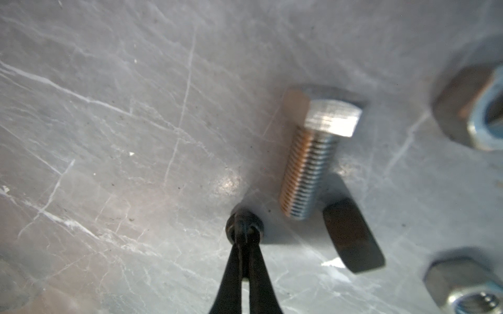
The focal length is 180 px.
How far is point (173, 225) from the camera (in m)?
0.11
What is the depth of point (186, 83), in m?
0.08
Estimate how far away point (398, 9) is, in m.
0.06
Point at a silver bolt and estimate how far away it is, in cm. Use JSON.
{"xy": [336, 117], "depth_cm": 4.9}
